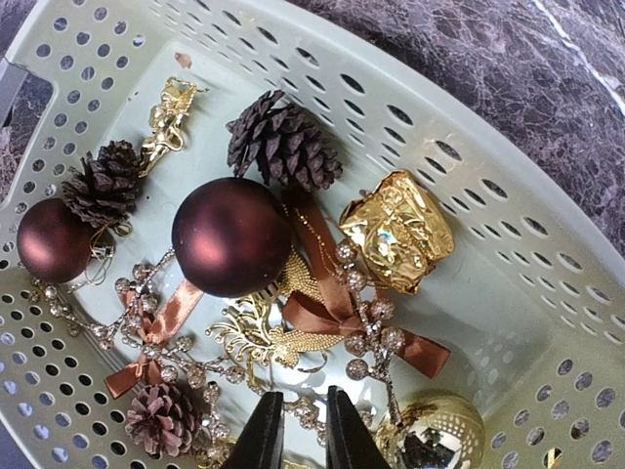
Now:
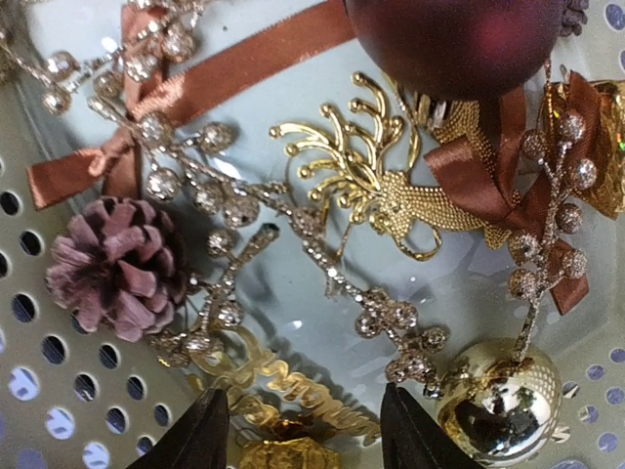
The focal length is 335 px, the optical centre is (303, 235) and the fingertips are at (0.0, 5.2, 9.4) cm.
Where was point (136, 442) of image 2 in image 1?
out of view
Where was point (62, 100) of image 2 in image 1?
[109, 343]
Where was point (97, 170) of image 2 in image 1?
[139, 373]
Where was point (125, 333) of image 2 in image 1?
[172, 452]
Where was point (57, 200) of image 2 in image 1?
[123, 392]
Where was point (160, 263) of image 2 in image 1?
[176, 412]
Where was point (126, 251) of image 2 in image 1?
[156, 410]
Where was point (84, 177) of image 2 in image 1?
[134, 378]
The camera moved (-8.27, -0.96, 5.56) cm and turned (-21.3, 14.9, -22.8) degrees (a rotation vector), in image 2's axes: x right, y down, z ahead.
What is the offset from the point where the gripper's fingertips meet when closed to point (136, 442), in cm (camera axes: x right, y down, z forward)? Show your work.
In image 1: out of view, so can't triangulate
Estimated depth ≈ 8.7 cm
Right of the camera ≈ -5.6 cm
Down from the camera ≈ 6.9 cm
Offset = (right, down, depth) - fingertips = (-5.6, 6.9, 8.7) - (0.0, 5.2, 9.4) = (-5.6, 1.7, -0.7) cm
Between the fingers? no
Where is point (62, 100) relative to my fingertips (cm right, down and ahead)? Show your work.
In image 1: (109, 343)
Lens distortion: too large to triangulate
Estimated depth ≈ 7.6 cm
Right of the camera ≈ -7.2 cm
Down from the camera ≈ -4.0 cm
Offset = (right, down, depth) - fingertips = (-7.2, -4.0, 7.6) - (0.0, 5.2, 9.4) = (-7.2, -9.2, -1.8) cm
Between the fingers? no
